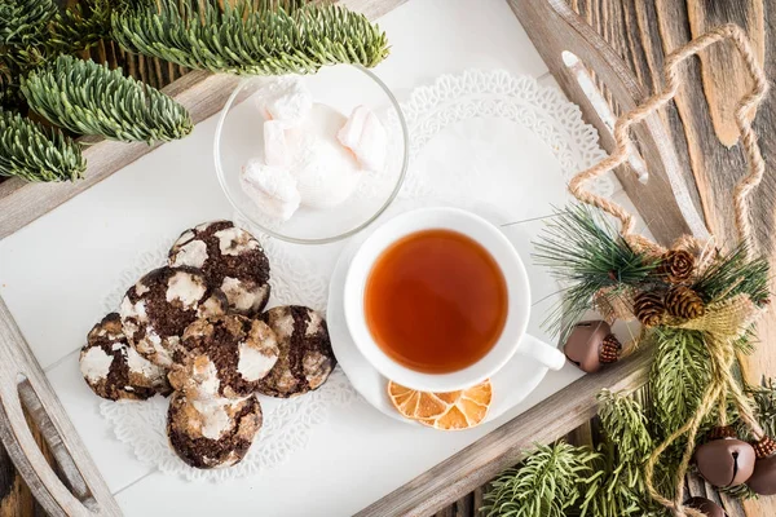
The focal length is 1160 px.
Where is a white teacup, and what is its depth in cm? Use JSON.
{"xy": [515, 300], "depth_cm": 65.2}
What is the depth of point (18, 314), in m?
0.69
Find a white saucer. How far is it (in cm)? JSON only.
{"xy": [375, 384], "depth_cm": 67.2}
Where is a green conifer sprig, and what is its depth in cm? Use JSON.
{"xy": [104, 102], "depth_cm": 61.5}
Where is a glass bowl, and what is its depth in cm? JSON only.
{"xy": [339, 98], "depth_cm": 69.2}
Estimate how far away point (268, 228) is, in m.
0.68
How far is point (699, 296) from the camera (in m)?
0.61
